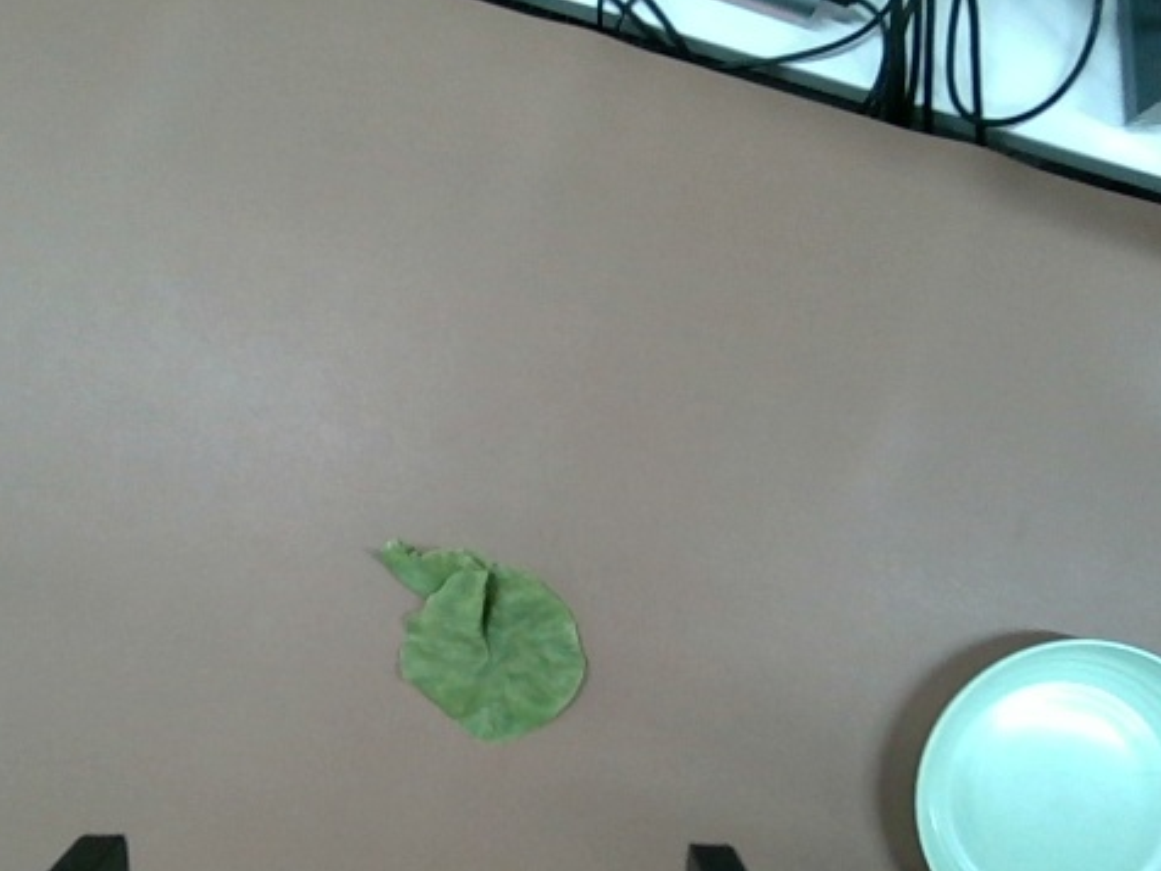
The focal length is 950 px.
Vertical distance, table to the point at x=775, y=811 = 0 mm
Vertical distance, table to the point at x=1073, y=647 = 25 mm
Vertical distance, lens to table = 601 mm
